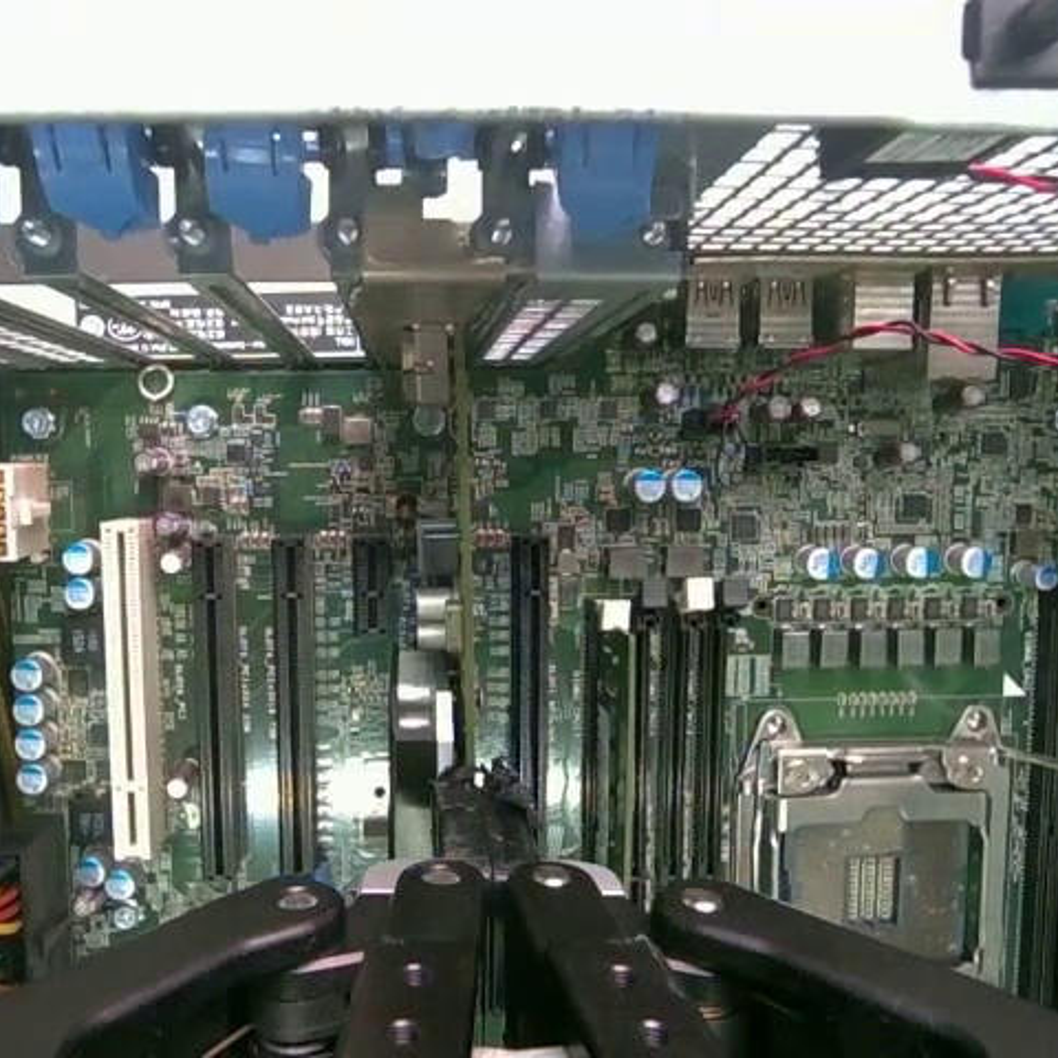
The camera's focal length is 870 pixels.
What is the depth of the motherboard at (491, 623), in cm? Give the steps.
Actual size ≈ 27.3 cm
Endpoints: (13, 607), (1035, 643)
Size in pixels = sqrt((1035 - 13)^2 + (643 - 607)^2) = 1023 px
Depth = focal length * actual size / size in pixels = 870 * 27.3 / 1023 = 23.2 cm
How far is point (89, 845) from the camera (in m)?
0.23
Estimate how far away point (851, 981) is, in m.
0.08
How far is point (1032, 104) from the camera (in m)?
0.08
